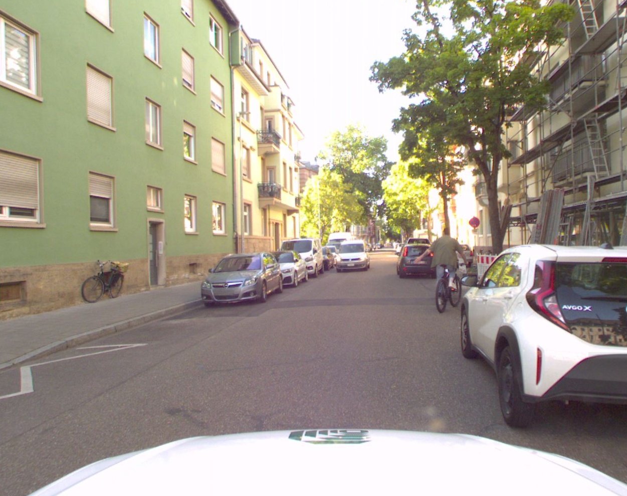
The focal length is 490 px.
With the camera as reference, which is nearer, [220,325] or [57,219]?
[220,325]

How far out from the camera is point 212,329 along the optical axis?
943 centimetres

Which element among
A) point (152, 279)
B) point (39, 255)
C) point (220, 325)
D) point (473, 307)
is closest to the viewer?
point (473, 307)

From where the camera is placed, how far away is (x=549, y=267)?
398 cm

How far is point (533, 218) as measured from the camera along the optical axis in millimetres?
17771

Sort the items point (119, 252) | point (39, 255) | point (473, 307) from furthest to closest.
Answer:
point (119, 252) → point (39, 255) → point (473, 307)

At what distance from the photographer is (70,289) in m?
12.6

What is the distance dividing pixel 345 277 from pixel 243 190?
27.9ft

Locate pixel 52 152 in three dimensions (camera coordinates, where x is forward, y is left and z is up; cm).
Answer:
(1204, 640, 230)

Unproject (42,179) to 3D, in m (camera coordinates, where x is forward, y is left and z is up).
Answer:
(11.73, 6.45, 1.62)

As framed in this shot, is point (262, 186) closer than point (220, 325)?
No

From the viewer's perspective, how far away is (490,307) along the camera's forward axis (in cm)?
488

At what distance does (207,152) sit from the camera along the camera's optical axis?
2233 cm

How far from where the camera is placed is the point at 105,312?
11.6 m

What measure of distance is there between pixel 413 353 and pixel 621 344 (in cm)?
328

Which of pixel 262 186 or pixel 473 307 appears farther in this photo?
pixel 262 186

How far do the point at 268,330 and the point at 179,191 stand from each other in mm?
11748

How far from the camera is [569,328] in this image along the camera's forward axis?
3725mm

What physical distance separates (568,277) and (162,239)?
15.9m

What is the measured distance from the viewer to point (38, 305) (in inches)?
451

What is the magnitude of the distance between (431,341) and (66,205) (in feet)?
32.4

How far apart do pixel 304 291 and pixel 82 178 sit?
299 inches

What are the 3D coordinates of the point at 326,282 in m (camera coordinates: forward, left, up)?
(19.95, -0.52, -1.39)
